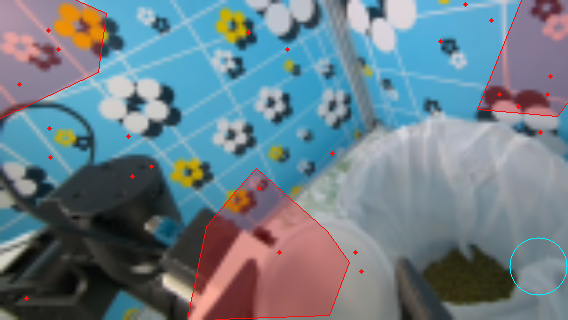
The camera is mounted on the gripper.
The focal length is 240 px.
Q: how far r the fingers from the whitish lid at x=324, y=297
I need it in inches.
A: 0.4 inches
